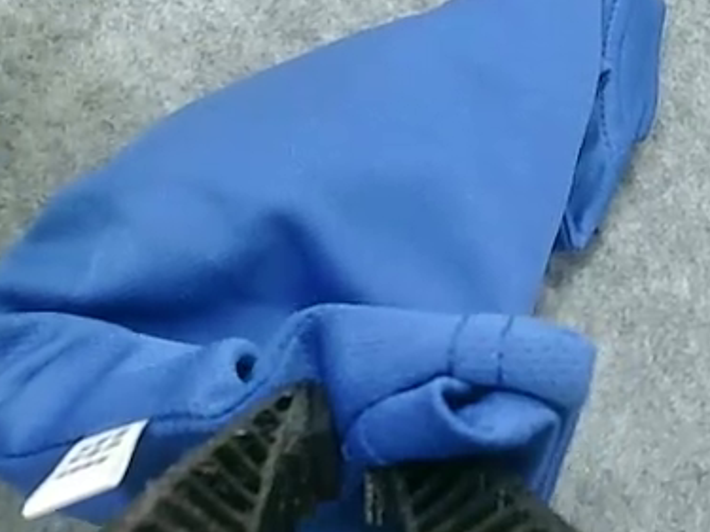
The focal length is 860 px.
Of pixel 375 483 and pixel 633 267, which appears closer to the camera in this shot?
pixel 375 483

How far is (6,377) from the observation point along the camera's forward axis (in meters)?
0.166

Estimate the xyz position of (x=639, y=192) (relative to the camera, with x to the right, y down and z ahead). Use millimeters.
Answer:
(88, -23, 262)

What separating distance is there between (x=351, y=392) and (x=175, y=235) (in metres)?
0.075

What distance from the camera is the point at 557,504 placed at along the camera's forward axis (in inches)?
8.78

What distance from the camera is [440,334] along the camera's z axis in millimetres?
116

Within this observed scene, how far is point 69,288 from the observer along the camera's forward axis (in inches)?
6.91

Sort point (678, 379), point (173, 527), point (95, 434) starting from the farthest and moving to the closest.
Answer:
1. point (678, 379)
2. point (95, 434)
3. point (173, 527)

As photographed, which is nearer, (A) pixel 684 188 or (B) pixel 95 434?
(B) pixel 95 434

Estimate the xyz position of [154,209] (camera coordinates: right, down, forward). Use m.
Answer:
(-0.042, -0.012, 0.185)

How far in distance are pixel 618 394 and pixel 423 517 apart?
14.7 cm

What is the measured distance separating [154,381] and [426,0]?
0.174 metres

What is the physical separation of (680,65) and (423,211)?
13.9 centimetres

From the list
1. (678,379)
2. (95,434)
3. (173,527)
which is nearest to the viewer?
(173,527)

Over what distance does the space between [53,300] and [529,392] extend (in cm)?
10.6

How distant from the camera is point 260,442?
4.55 inches

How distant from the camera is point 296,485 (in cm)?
11.7

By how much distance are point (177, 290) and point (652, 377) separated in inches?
5.41

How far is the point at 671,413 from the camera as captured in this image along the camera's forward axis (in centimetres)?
23.6

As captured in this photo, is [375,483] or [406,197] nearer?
[375,483]

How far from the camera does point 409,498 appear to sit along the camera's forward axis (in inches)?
4.26

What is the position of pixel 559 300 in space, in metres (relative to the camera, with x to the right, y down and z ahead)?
(0.059, 0.010, 0.245)

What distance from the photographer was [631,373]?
0.239 metres
